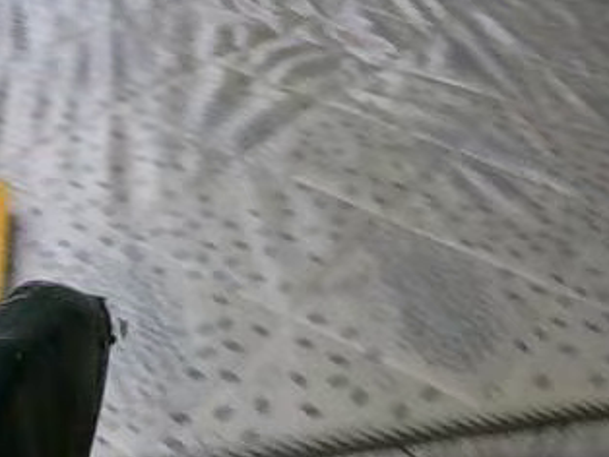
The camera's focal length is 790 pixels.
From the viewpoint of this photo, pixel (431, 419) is 321 mm away.
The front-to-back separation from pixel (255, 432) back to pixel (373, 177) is 159 mm.
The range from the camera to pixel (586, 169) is 504 mm.
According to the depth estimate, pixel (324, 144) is 490 mm from the camera.
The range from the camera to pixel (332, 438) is 306 mm.
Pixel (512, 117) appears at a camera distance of 550 mm.
